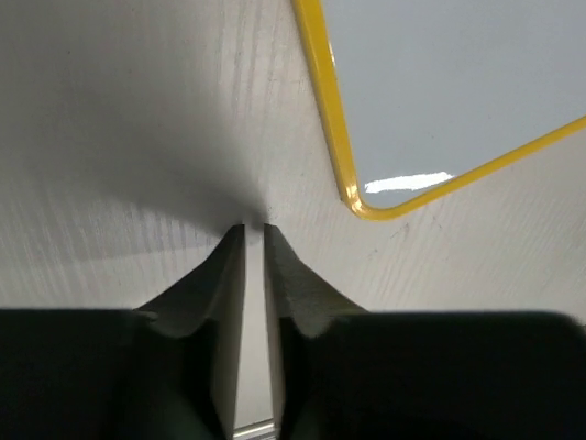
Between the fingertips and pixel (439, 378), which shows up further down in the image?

Pixel (439, 378) is further down in the image.

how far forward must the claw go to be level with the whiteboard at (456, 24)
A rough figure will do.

Approx. 0.03 m.

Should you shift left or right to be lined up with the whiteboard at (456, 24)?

Right, I think.

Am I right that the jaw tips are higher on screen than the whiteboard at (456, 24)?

No.

